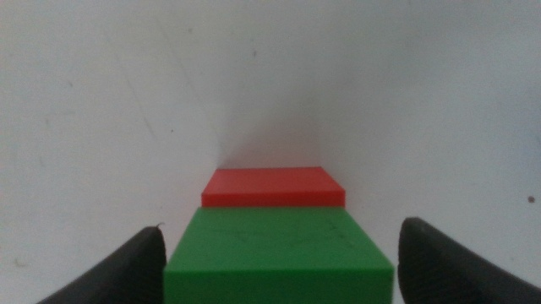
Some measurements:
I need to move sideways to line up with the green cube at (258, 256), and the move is 0.3 inches to the left.
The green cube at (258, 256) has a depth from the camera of 3.8 inches.
